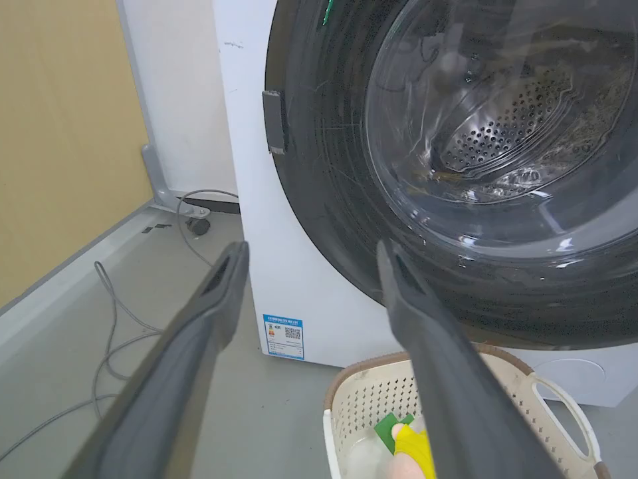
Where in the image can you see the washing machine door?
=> [329, 199]
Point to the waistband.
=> Waistband not visible.
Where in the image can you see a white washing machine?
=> [248, 199]
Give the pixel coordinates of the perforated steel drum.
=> [495, 126]
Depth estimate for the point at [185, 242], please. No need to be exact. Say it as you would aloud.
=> Nine hundred ninety-eight millimetres.
